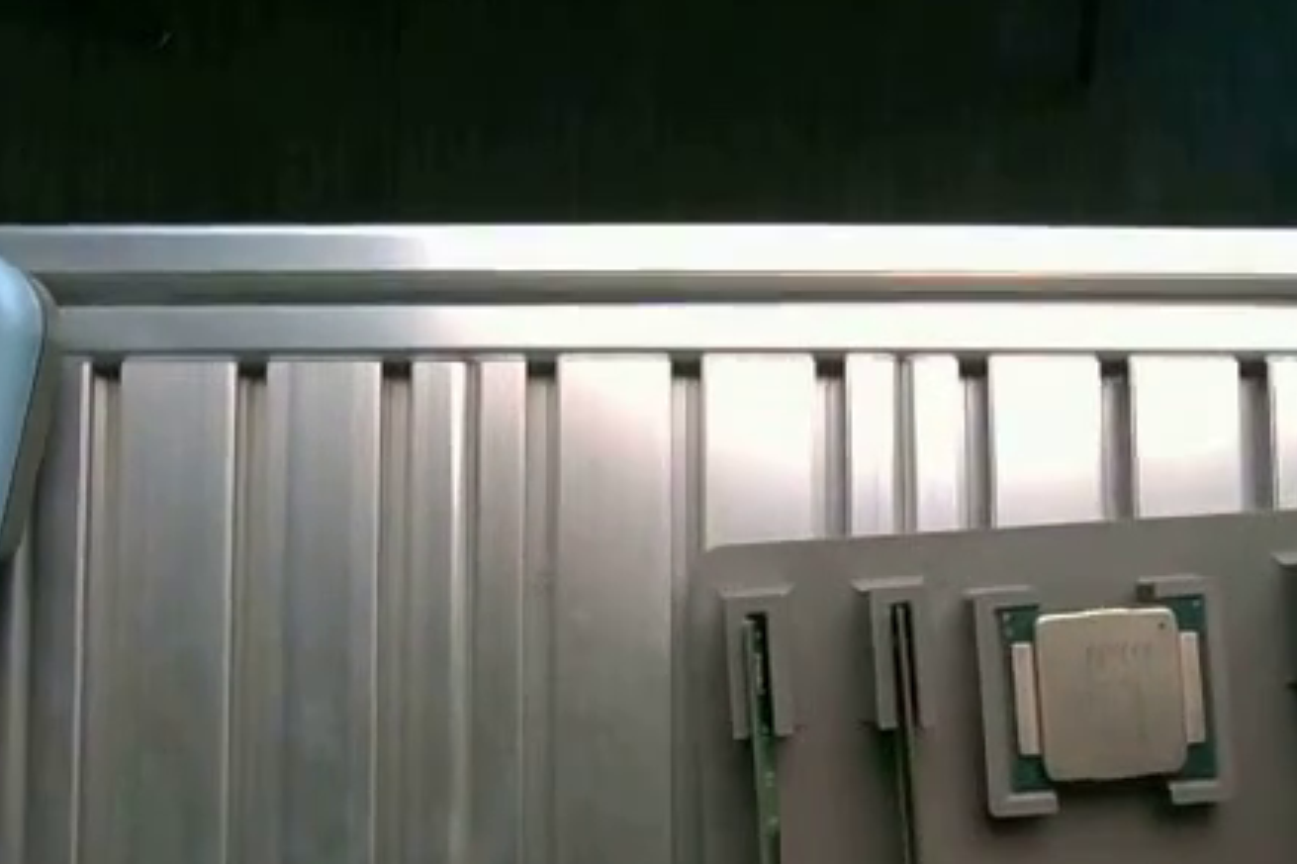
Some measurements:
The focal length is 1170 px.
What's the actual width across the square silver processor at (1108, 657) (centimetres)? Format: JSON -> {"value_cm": 3.7}
